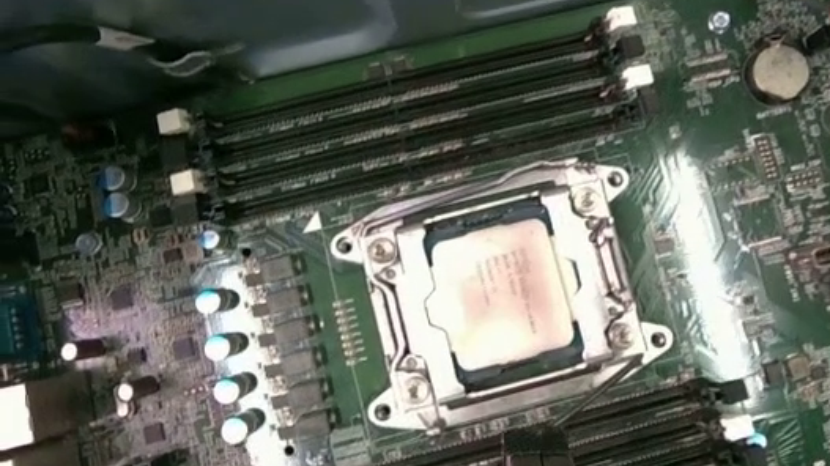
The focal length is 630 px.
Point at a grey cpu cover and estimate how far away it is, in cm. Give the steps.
Position in the image: (411, 309)
Edge pixels: (380, 329), (622, 260)
Size in pixels = sqrt((622 - 380)^2 + (329 - 260)^2) = 252 px
True size: about 8.3 cm
Depth = focal length * true size / size in pixels = 630 * 8.3 / 252 = 20.8 cm
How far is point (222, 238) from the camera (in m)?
0.202
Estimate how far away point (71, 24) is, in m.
0.160
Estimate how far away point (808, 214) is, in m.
0.217
